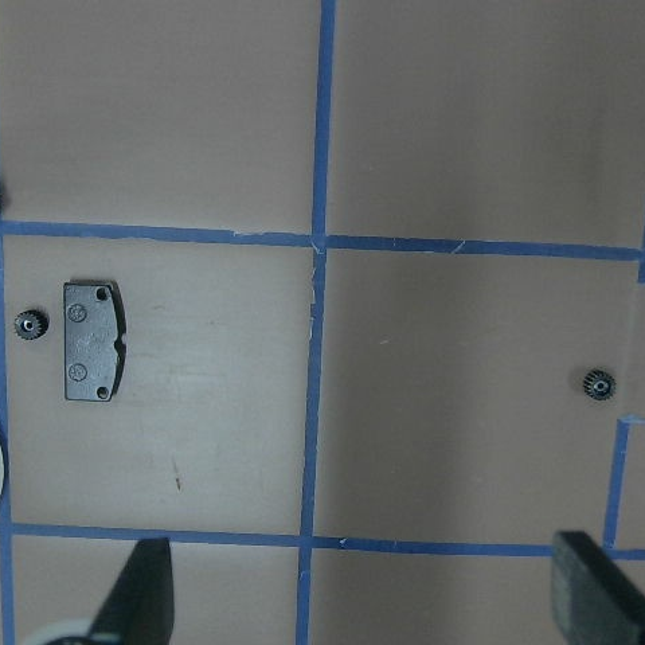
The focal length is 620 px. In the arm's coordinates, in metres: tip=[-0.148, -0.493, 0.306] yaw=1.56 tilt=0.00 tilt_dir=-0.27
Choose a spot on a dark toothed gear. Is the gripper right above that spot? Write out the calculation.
Dark toothed gear: at (31, 323)
Spot straight below the gripper: (328, 351)
Error right in the picture: about -0.220 m
Error up in the picture: about 0.028 m
Picture right, in the arm's axes = (cos(yaw), sin(yaw)) = (cos(1.56), sin(1.56)) = (0.011, 1.000)
Picture up, in the arm's axes = (-sin(yaw), cos(yaw)) = (-1.000, 0.011)
Move = error right * picture right + error up * picture up = -0.220 * (0.011, 1.000) + 0.028 * (-1.000, 0.011) = (-0.030, -0.220) m
New position = tip + move = (-0.148, -0.493) + (-0.030, -0.220) = (-0.178, -0.713) m
Length of the move = sqrt((-0.030)^2 + (-0.220)^2) = 0.222 m
Lined up (within 0.02 m)? 0.222 >= 0.02, so no
